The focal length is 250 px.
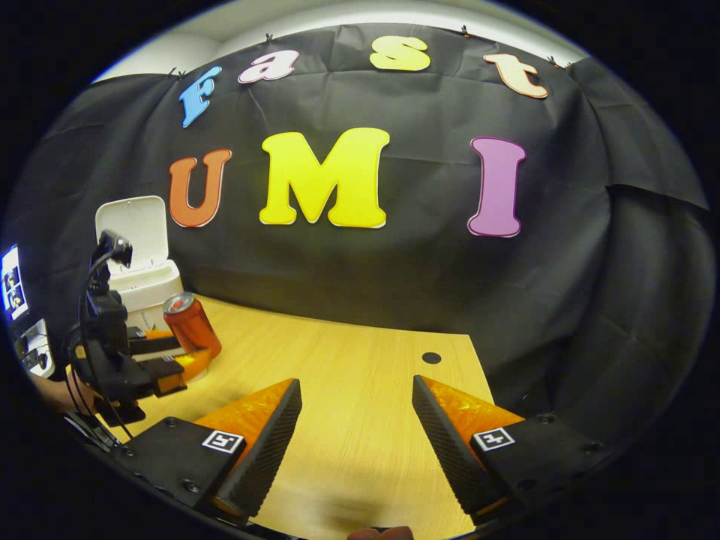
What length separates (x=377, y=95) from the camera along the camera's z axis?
51.1 centimetres

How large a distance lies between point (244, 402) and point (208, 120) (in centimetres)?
96.6

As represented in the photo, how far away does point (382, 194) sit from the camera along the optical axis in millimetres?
578

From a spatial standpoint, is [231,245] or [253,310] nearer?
[231,245]

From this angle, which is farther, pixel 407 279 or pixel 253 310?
pixel 253 310

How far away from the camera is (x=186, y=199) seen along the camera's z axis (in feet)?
2.19

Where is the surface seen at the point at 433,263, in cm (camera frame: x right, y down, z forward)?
(19.3, -2.0, 61.4)

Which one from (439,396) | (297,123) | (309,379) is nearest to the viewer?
(439,396)

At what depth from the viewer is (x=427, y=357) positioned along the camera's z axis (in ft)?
1.95

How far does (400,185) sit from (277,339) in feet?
1.90

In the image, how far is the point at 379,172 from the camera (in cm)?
56.2

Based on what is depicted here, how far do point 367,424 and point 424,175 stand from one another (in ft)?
2.10

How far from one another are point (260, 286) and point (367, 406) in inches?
20.62

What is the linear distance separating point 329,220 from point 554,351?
0.92m

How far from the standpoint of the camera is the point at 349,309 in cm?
72.4

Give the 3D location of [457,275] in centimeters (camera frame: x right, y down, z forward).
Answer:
(26.4, 1.6, 61.6)

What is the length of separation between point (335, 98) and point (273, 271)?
628 mm

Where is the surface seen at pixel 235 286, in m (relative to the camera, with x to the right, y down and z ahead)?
(-0.428, 0.060, 0.747)

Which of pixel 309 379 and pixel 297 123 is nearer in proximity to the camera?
pixel 309 379

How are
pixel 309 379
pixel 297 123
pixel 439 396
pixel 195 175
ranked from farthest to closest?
pixel 195 175, pixel 297 123, pixel 309 379, pixel 439 396

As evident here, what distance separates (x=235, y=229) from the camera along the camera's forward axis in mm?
673

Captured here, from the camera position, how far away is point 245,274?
71.8 cm

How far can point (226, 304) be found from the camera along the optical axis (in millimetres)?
808
